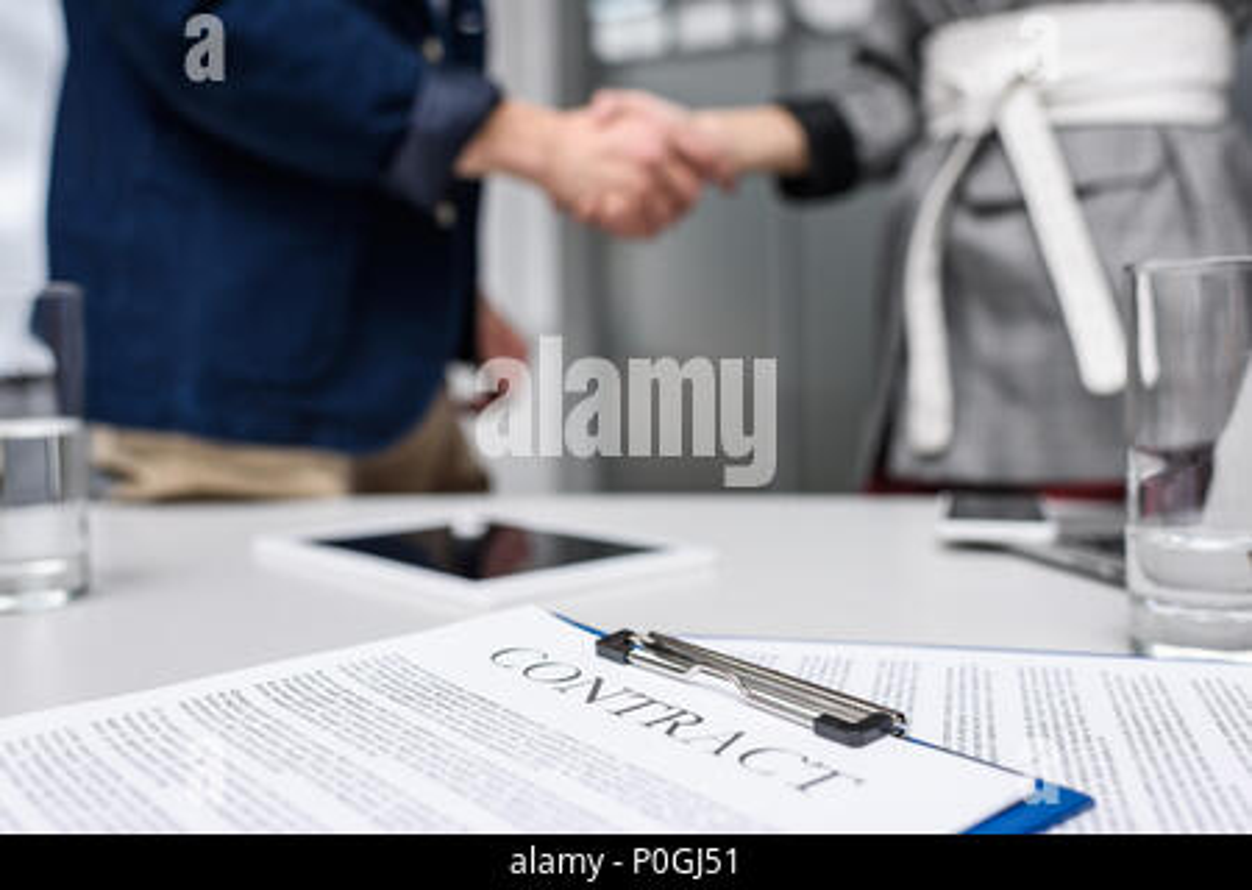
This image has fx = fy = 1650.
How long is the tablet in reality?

0.248 m

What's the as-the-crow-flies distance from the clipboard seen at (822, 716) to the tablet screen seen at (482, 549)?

0.348 m

